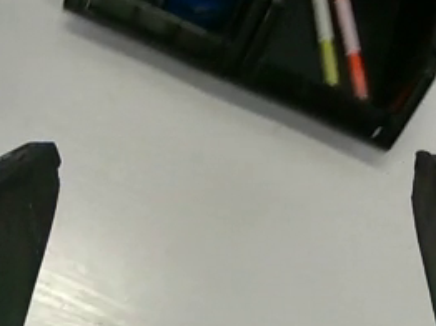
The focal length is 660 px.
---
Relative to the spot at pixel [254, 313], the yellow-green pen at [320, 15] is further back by 7.0 cm.
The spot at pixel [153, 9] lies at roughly 41.9 cm from the camera.
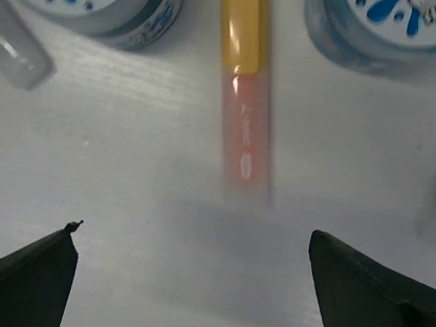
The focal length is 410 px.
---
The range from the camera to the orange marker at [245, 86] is 20.8 cm.
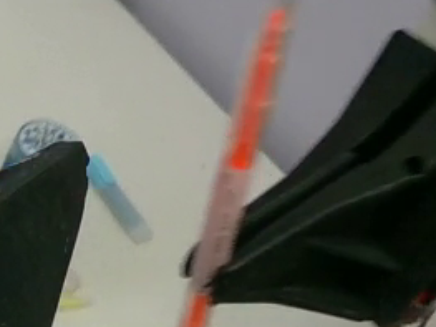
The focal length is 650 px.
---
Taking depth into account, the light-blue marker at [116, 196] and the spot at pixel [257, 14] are 37.3 cm apart.
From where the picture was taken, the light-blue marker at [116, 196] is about 72.9 cm away.
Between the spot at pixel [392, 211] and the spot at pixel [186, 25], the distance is 84.3 cm.
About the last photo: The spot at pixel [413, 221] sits 23.0 cm from the camera.
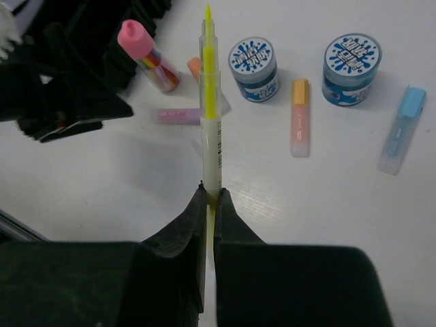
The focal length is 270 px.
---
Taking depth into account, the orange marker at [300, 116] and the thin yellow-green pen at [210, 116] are 27.6 cm apart.
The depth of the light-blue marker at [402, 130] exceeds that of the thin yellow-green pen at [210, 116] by 20.5 cm.
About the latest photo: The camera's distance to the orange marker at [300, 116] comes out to 37.2 cm.
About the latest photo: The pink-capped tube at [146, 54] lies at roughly 38.4 cm from the camera.
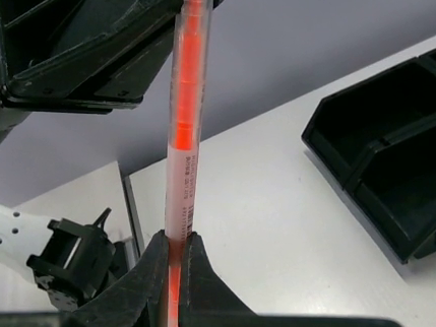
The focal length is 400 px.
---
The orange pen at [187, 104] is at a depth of 11.7 cm.
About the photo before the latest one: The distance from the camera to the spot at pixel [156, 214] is 40.7 cm.
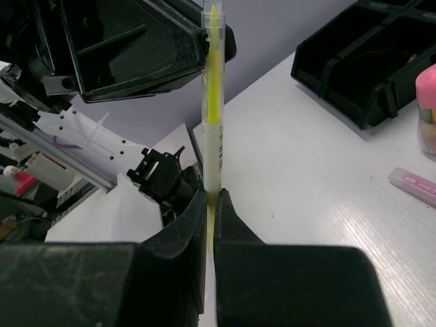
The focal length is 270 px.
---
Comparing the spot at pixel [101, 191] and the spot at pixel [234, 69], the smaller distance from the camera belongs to the spot at pixel [234, 69].
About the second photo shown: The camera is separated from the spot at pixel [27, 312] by 10.6 cm.
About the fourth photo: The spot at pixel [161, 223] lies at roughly 40.0 cm from the camera.
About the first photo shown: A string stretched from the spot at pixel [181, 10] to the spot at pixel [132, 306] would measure 19.4 cm.
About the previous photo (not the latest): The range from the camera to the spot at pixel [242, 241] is 53.0 cm.
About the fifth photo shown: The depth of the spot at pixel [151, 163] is 75.1 cm.
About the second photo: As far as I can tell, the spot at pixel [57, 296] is 12.8 cm from the camera.
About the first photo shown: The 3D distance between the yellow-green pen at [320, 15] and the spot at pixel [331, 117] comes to 9.5 cm.
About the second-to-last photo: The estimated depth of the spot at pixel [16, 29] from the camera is 14.0 cm.
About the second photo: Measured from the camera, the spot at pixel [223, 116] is 22.0 cm away.
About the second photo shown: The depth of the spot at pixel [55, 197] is 23.5 cm.
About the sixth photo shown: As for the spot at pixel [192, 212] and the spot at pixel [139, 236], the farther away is the spot at pixel [139, 236].
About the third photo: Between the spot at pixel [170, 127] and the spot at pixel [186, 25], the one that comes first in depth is the spot at pixel [170, 127].
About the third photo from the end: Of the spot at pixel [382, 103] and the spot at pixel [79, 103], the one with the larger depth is the spot at pixel [382, 103].
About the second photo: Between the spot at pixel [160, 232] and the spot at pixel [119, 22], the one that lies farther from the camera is the spot at pixel [160, 232].
